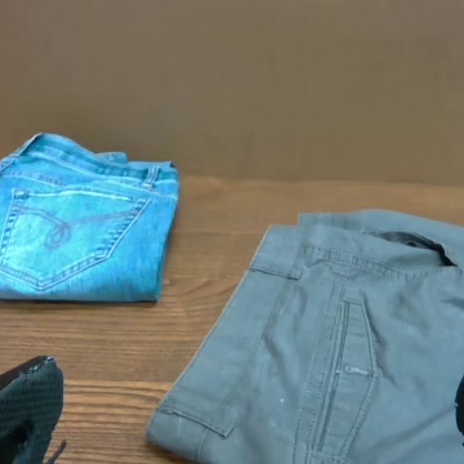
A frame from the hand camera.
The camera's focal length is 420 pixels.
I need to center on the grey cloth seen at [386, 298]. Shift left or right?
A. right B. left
A. right
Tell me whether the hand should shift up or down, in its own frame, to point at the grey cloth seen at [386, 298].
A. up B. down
B. down
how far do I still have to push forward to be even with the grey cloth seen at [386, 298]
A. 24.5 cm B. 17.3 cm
A. 24.5 cm
